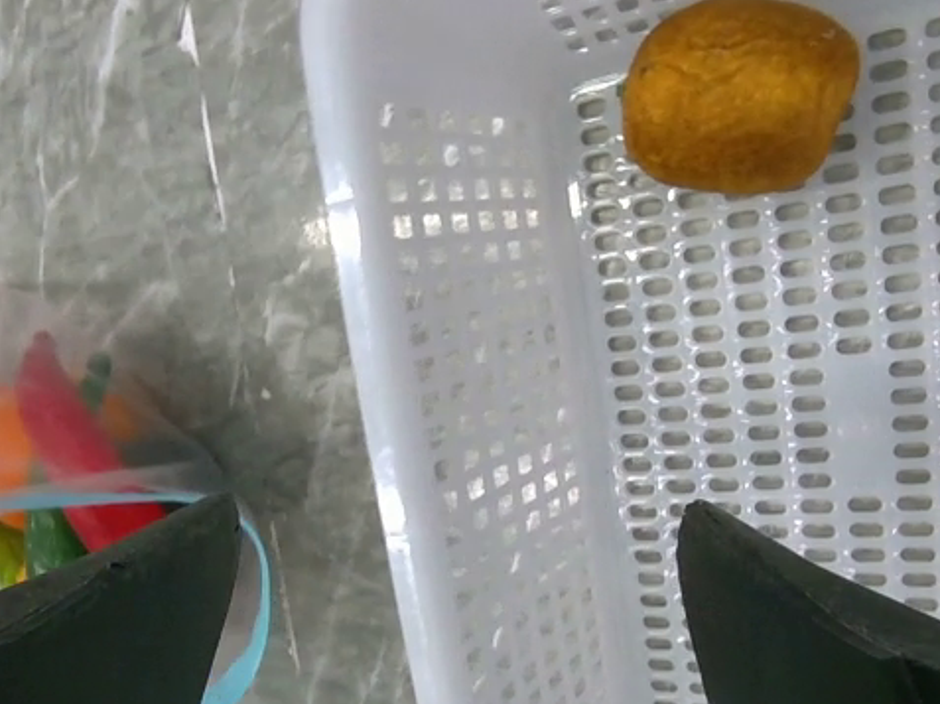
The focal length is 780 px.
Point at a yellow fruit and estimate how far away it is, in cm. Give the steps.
Pixel: (743, 81)
Edges: (630, 73), (842, 116)
Apparent size = √((842 − 630)² + (116 − 73)²) = 216 px
Real size ≈ 6.2 cm
Distance = focal length × real size / apparent size = 780 × 6.2 / 216 = 22.4 cm
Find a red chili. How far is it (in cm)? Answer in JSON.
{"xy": [73, 446], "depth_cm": 30.8}
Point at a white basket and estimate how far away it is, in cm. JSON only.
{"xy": [848, 357], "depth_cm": 26.4}
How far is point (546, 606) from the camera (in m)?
0.282
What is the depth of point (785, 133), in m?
0.218
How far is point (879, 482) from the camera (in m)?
0.269
